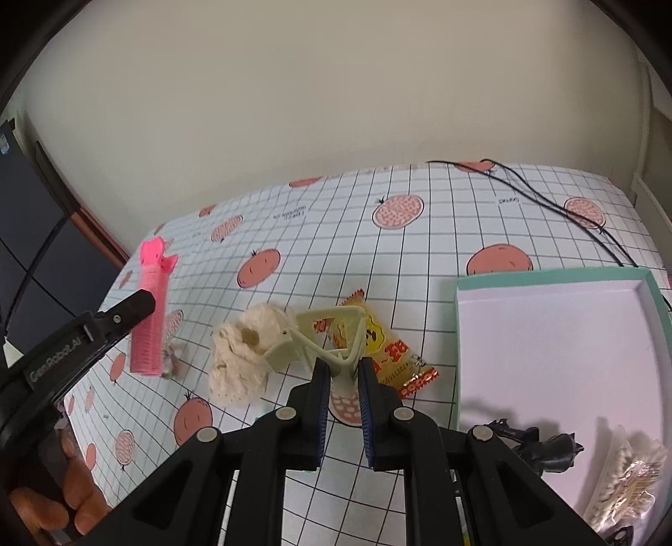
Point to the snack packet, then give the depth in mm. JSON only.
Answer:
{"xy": [387, 349], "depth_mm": 182}

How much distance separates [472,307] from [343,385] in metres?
0.14

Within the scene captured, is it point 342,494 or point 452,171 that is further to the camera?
point 452,171

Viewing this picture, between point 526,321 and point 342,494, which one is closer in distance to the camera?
point 342,494

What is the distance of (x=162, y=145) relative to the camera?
0.48 metres

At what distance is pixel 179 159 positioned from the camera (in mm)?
520

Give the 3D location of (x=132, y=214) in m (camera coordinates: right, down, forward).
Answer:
(-0.887, -0.350, 0.799)

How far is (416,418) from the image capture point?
76 mm

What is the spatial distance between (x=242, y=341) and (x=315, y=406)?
14.7 centimetres

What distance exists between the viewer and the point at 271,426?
7.1 cm

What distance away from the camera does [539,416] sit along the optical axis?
0.425ft

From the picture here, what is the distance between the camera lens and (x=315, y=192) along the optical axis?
0.40 metres

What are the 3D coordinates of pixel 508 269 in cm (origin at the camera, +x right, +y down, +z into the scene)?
(16.0, -2.6, 20.8)

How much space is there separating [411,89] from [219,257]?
1.356ft

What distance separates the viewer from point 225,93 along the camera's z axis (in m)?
0.35

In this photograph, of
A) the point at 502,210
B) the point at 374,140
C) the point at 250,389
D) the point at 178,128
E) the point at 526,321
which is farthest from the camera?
the point at 178,128

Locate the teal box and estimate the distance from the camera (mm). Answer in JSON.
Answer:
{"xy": [546, 279], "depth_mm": 165}

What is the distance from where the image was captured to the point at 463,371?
17.3 centimetres

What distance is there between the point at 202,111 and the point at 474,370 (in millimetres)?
647
